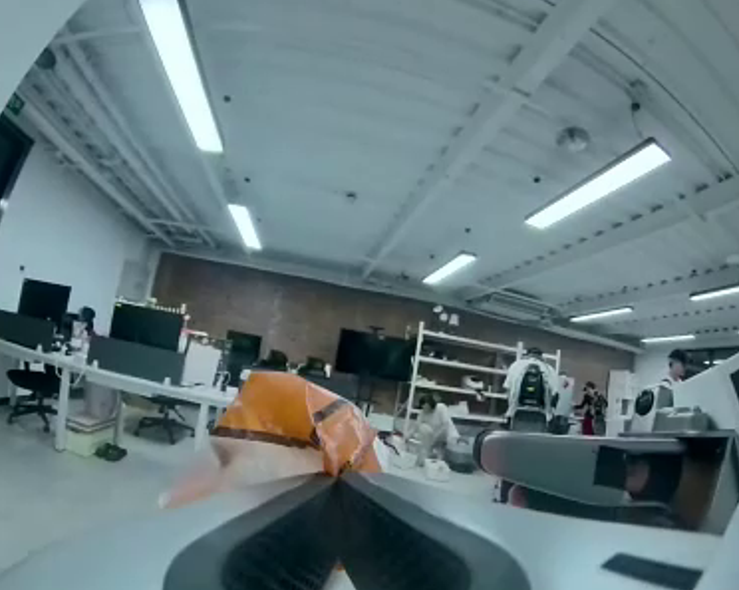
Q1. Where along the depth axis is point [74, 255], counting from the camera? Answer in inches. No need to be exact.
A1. The camera is 109 inches from point [74, 255].

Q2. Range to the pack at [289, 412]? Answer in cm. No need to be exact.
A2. About 11 centimetres.

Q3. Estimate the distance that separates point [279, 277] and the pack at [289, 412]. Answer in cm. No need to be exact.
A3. 480 centimetres

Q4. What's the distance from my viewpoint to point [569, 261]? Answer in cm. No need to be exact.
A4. Roughly 354 centimetres from the viewpoint.

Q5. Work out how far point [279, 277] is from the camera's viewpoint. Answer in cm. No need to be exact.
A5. That's 469 centimetres.

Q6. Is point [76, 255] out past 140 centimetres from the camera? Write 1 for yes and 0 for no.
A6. 1

